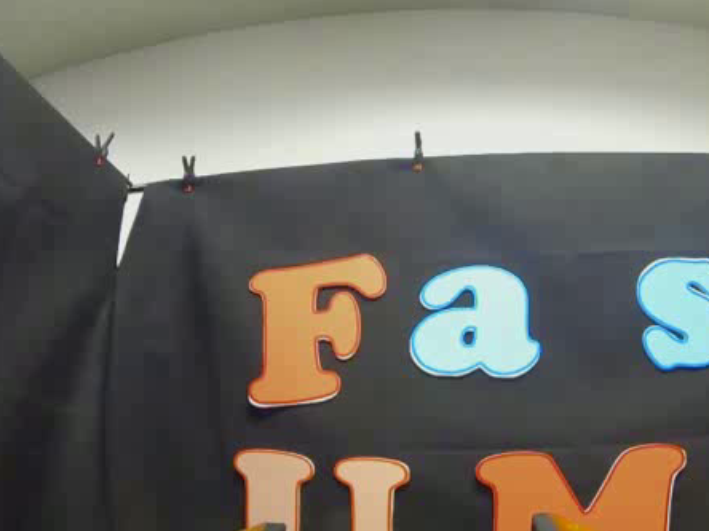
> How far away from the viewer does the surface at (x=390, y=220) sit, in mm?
978 mm
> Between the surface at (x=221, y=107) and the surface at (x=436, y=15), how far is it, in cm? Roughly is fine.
105 cm
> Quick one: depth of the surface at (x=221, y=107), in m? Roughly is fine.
2.03 m
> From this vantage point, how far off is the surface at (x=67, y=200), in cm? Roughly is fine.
92 cm
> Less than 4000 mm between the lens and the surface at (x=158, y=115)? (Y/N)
Y
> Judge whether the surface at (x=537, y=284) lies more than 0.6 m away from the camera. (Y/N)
Y
